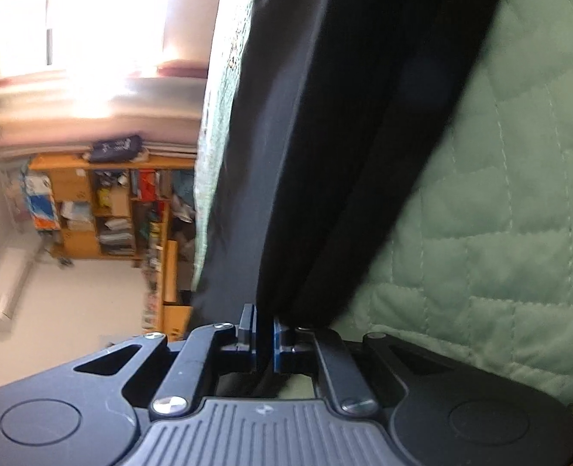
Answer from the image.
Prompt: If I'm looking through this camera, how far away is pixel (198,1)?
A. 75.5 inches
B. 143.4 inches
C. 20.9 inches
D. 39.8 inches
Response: A.

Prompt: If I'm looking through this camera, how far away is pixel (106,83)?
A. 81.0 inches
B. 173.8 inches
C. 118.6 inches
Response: A.

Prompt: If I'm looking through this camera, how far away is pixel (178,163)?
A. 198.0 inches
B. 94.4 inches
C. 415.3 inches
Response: B.

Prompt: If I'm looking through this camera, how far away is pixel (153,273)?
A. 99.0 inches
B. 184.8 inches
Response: A.

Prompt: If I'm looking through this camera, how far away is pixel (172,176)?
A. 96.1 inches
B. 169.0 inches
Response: A.

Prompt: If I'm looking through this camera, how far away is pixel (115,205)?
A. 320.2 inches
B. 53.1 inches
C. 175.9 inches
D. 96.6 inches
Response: D.

